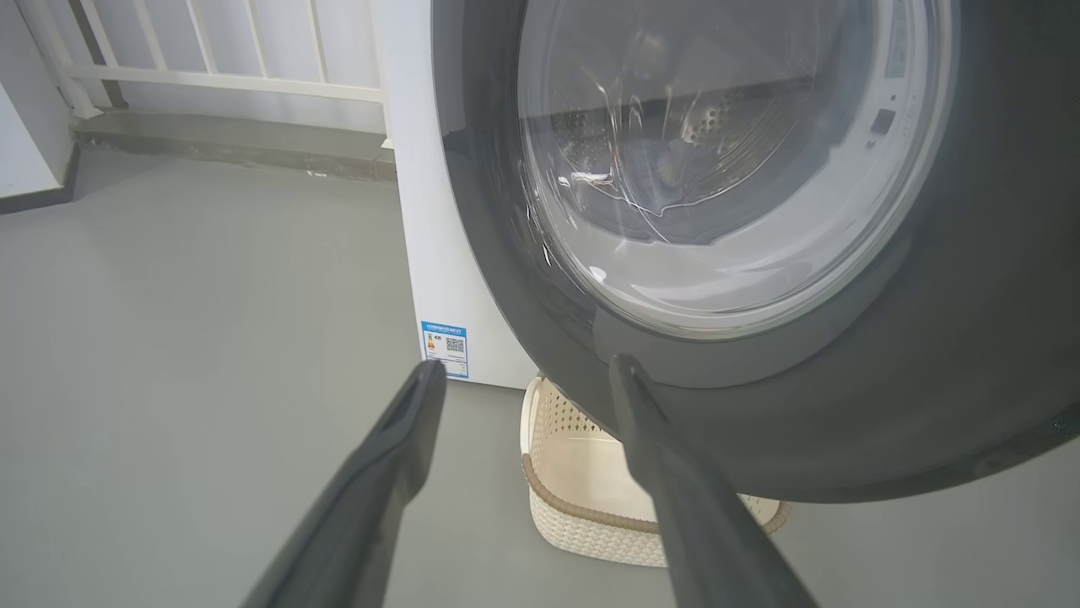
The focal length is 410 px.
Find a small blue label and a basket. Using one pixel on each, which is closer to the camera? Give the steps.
Small blue label: at (444, 339), depth ≈ 57.6 cm
Basket: at (594, 529), depth ≈ 36.9 cm
Comparison: 36.9 < 57.6
Closer to the camera: basket
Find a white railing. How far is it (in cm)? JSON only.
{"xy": [358, 91], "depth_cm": 96.9}
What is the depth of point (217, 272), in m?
0.759
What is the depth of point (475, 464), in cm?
52.9
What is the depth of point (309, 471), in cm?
49.4
